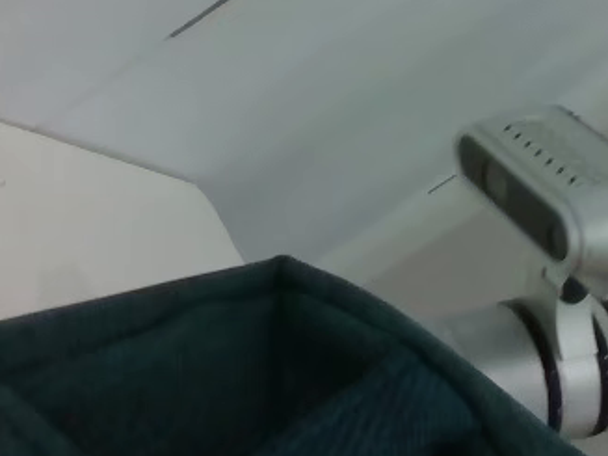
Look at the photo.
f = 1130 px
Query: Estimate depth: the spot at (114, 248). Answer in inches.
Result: The spot at (114, 248) sits about 28.2 in away.
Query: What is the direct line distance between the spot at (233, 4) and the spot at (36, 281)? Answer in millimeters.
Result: The distance is about 195 mm.
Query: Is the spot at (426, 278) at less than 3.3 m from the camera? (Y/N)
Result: Y
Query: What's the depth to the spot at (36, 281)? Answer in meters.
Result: I'd estimate 0.606 m.
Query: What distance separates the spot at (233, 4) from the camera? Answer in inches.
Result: About 26.2 in from the camera.
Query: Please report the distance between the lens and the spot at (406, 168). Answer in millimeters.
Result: About 1174 mm.
